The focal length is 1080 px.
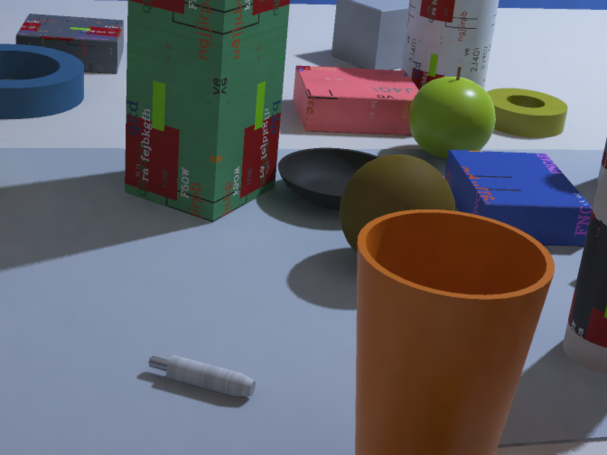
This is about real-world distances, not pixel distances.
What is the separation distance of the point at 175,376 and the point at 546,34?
2.631 ft

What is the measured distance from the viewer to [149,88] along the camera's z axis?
65.3cm

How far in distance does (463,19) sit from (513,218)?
0.26 meters

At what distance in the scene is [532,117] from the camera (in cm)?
85.6

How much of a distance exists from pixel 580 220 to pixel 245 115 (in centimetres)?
21.9

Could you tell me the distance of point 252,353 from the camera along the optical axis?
1.743 ft

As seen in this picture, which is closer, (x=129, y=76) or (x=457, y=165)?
(x=129, y=76)

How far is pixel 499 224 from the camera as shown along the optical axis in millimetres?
423

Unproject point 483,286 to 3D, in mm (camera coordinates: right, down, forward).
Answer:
(73, 24, 433)

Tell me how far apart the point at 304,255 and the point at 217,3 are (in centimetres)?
15.3

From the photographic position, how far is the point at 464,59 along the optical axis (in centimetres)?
88.5

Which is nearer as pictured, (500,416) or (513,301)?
(513,301)

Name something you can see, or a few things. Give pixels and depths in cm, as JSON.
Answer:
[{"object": "plug", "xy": [204, 376], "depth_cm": 49.4}, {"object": "box", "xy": [78, 39], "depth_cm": 90.0}]

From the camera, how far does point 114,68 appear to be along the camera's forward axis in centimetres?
91.3

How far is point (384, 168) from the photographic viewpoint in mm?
597

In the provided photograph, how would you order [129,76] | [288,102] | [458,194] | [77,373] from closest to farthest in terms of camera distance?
[77,373], [129,76], [458,194], [288,102]

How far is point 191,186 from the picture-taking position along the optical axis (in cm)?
66.2

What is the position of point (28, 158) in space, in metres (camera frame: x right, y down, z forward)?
(-0.185, -0.047, 0.729)
